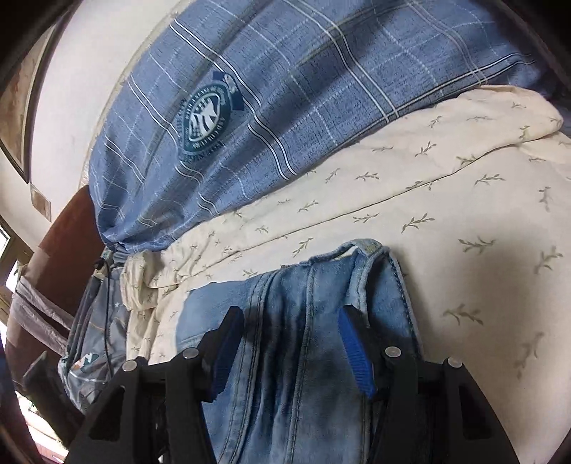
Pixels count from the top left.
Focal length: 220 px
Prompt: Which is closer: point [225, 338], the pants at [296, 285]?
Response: point [225, 338]

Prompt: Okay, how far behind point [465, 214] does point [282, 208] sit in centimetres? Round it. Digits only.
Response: 16

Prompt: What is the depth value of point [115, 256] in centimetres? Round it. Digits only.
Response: 52

